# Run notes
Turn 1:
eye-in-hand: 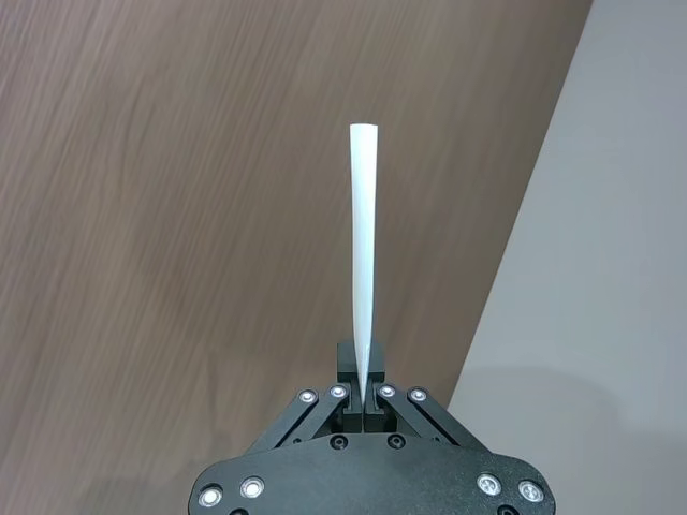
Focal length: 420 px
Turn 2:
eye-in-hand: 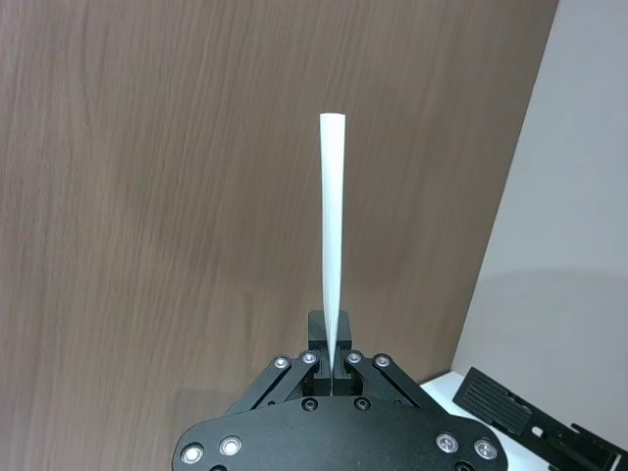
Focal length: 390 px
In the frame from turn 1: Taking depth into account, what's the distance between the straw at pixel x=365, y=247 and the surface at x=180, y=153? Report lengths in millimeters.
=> 193 millimeters
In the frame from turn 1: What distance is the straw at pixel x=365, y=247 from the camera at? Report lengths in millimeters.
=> 154 millimeters
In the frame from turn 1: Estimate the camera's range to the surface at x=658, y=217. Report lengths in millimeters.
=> 606 millimeters
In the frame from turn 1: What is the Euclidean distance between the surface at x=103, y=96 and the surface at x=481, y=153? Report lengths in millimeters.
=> 485 millimeters
